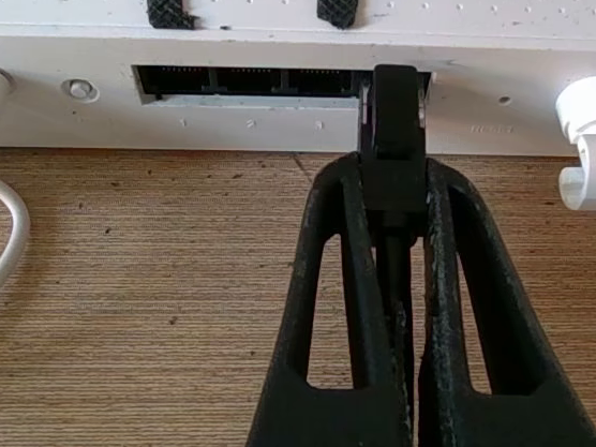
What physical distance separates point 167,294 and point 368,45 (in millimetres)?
59

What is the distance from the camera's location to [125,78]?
129 millimetres

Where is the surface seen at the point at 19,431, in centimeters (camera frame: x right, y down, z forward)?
(-4.7, 3.5, 12.1)

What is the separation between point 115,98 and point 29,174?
29 mm

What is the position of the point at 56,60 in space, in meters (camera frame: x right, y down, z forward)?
(-0.043, -0.029, 0.125)

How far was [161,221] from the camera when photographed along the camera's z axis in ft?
0.465

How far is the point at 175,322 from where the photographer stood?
131 millimetres

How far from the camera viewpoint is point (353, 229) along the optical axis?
10.6 cm

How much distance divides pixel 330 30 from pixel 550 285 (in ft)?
0.214

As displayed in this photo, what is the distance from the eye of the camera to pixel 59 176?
0.485ft

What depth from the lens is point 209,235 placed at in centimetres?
14.0

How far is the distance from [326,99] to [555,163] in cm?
5.3

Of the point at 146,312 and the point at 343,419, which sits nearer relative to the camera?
the point at 343,419

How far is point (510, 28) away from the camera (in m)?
0.121

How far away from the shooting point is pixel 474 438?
0.241 ft

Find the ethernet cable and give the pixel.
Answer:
[393, 121]
